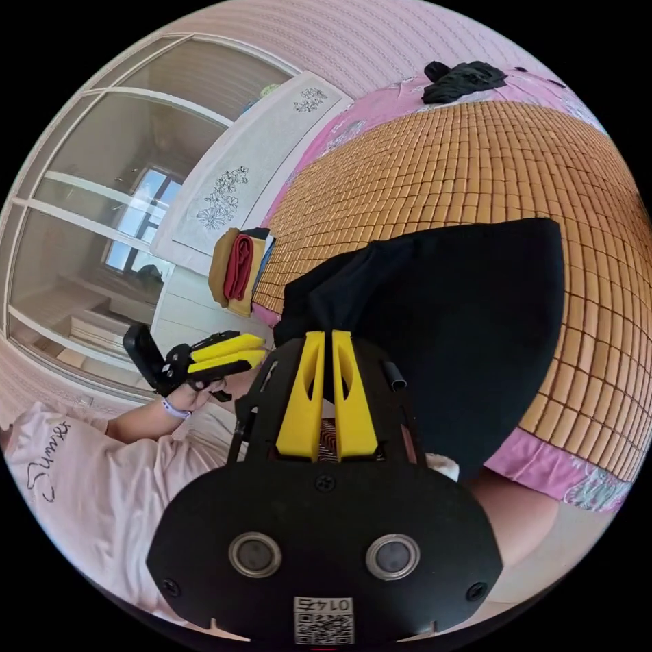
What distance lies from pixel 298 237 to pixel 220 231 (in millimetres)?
697

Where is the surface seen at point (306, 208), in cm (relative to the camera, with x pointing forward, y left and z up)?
(75.5, 8.6, 51.6)

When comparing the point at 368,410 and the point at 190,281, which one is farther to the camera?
the point at 190,281

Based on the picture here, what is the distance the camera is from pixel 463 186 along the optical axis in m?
0.27

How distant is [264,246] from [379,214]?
54.3cm

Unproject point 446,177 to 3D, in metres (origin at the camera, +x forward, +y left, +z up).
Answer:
(0.303, -0.270, 0.337)

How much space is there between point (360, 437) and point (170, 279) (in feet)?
4.99

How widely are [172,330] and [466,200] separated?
1.69 m

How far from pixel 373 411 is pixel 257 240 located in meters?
0.85

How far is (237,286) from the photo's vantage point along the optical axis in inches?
31.49

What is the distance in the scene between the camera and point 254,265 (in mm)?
792

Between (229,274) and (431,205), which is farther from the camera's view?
(229,274)

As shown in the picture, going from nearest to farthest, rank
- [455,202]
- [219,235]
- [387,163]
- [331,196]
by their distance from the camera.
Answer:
[455,202]
[387,163]
[331,196]
[219,235]

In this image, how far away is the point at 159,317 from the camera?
42.45 inches

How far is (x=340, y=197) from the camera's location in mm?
576

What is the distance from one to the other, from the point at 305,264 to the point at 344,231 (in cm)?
16.0

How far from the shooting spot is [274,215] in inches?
41.61

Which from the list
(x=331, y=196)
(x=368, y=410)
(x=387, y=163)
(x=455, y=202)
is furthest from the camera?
(x=331, y=196)

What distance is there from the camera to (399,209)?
1.222 ft

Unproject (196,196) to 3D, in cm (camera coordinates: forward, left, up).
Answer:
(86.9, 80.0, 80.7)

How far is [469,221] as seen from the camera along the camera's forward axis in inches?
9.78

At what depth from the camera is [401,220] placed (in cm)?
35.6
